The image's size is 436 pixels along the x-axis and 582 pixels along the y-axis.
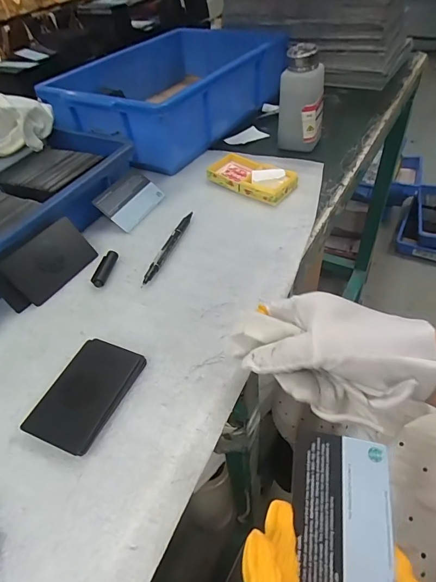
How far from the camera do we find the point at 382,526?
19.9cm

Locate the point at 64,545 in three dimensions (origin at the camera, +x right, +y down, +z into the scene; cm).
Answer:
(-9.5, 15.7, 23.2)

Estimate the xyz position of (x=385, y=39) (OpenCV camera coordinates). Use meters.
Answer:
(0.268, -0.402, 0.605)

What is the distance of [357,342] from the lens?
0.238m

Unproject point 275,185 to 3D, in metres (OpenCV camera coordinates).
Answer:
(0.069, -0.126, 0.452)

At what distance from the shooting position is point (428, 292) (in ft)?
4.314

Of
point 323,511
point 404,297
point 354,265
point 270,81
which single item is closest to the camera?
point 323,511

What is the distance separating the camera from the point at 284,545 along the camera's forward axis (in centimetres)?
18.5

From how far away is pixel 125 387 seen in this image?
29.7 cm

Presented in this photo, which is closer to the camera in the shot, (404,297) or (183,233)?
(183,233)

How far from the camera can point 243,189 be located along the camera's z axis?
46.8cm

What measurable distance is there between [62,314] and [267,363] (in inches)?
8.40

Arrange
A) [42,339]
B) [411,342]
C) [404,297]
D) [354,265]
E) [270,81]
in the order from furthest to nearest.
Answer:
1. [404,297]
2. [354,265]
3. [270,81]
4. [42,339]
5. [411,342]

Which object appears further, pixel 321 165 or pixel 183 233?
pixel 321 165

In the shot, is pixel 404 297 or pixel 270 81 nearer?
pixel 270 81

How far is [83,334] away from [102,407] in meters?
0.085

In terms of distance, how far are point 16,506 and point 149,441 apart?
0.307 feet

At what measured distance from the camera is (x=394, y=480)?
0.379m

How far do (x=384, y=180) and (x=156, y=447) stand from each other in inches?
39.60

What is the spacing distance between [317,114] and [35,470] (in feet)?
1.662

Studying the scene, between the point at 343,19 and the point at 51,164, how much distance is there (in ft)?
1.676

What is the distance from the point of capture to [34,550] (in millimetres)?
232

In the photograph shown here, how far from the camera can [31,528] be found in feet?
0.789
